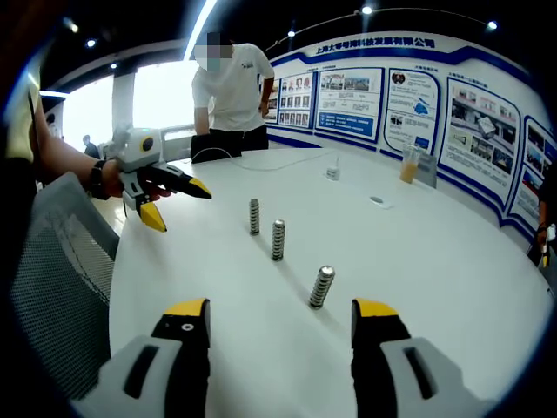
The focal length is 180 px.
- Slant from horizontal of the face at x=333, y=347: 0 degrees
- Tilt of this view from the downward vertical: 62 degrees
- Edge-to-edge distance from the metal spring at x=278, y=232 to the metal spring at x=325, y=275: 8 cm
